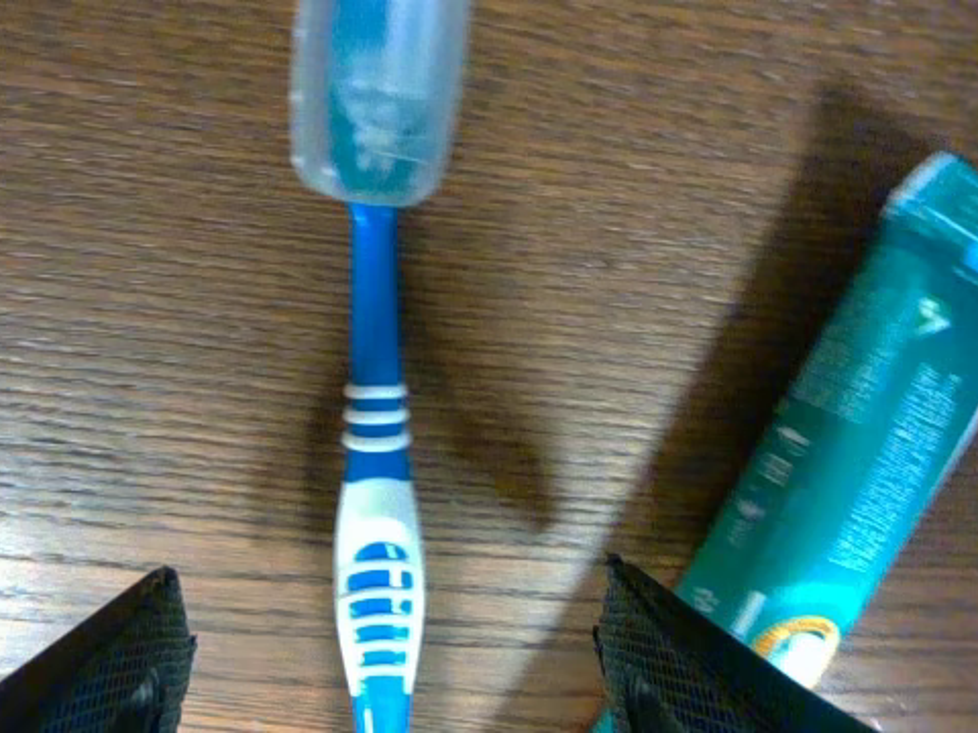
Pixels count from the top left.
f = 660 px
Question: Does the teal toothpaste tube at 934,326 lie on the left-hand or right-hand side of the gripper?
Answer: right

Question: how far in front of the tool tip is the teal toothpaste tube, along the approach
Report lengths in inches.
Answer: 0.4

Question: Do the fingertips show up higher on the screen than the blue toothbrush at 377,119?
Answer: no

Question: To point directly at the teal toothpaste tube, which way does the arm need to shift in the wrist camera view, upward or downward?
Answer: up

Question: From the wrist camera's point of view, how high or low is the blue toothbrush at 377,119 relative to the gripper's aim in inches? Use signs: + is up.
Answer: 2.5

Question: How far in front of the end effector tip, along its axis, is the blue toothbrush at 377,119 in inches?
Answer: 0.4

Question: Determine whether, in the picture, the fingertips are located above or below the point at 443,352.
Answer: below

